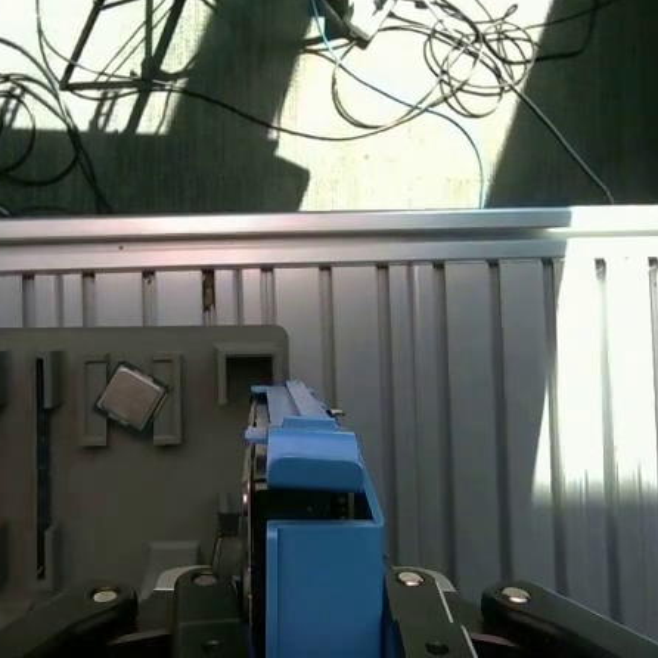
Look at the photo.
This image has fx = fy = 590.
gripper opening for the small chip: 3.4cm.
the small chip camera depth: 36.9cm.
